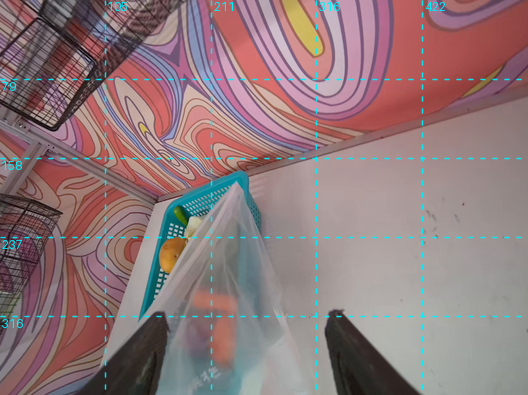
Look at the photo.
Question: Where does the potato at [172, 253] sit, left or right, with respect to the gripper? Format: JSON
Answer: {"value": "left"}

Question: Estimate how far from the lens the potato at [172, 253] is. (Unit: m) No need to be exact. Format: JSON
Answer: {"value_m": 0.47}

